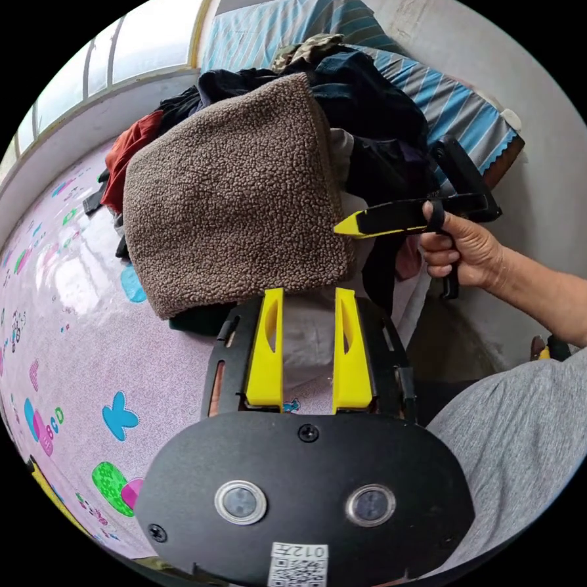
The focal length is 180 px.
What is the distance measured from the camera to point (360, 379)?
6.8 cm

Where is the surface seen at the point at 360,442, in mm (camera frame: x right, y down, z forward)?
(19, 45, 43)

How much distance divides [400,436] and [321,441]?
2.6 cm

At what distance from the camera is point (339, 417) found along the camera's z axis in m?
0.050

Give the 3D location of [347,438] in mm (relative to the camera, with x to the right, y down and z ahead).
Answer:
(16, 44, 44)

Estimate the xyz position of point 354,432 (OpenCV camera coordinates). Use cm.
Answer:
(1.8, 4.3, 4.6)

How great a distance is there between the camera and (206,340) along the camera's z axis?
0.308 m

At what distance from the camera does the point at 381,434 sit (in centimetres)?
4.4

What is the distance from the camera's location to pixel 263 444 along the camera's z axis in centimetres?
4.4

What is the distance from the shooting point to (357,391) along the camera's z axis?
0.064 m

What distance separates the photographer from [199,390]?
26.4cm

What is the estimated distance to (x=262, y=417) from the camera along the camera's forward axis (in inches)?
2.02

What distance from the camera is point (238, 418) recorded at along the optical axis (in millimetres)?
51
